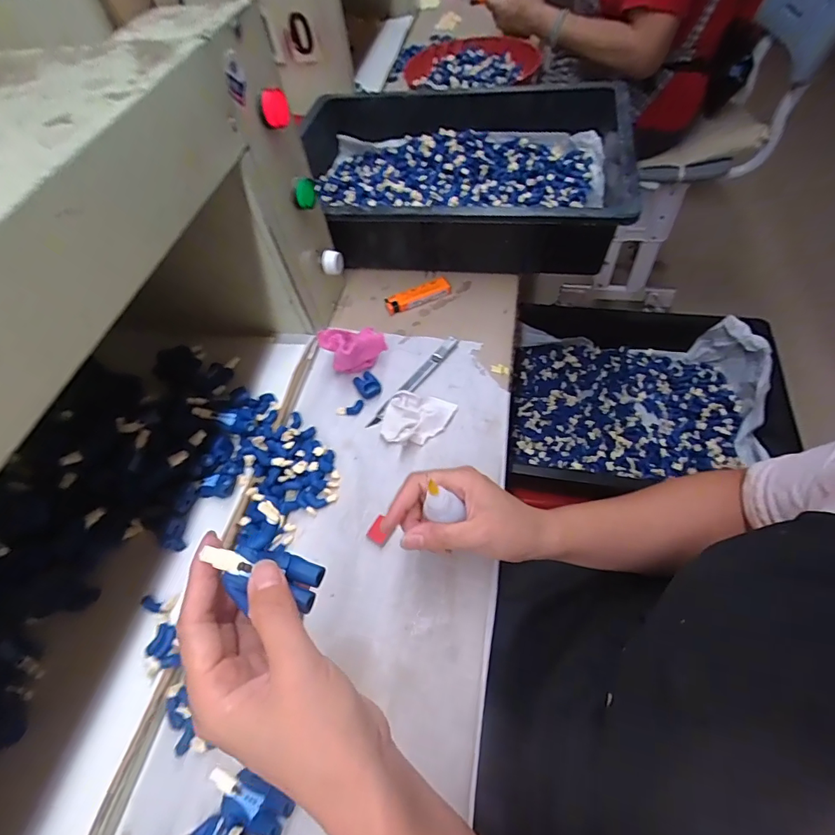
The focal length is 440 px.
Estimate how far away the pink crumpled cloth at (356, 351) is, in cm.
48.3
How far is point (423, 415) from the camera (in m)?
0.43
